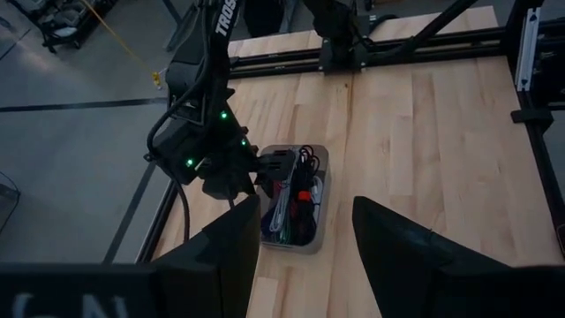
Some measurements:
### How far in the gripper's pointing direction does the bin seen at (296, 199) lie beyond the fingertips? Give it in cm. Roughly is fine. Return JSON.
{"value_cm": 38}

